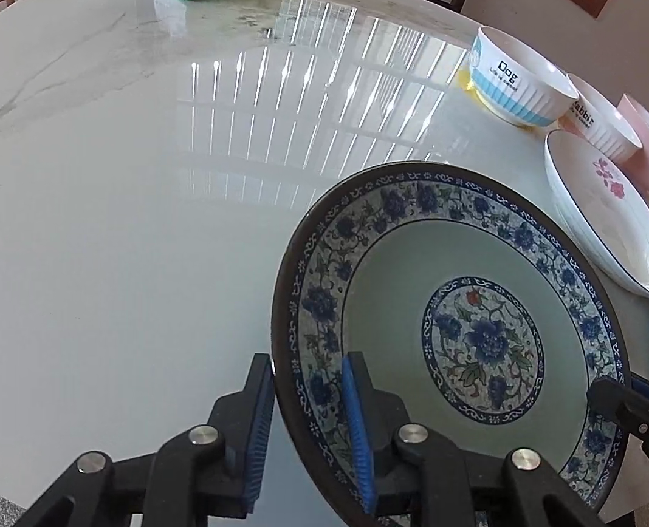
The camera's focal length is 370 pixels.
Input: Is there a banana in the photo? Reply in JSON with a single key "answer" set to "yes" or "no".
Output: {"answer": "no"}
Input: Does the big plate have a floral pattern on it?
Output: Yes, the big plate has a floral pattern.
Input: Estimate how far from the lens the spot at pixel (70, 221) is. Round it.
Output: 14 cm
Input: So how far away from us is the spot at (469, 373) in this picture? Round it.
Output: 15 cm
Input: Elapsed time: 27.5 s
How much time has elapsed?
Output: The elapsed time is 27.5 s.
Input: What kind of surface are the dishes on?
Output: They are on a shiny, pale surface with marble-like veins.
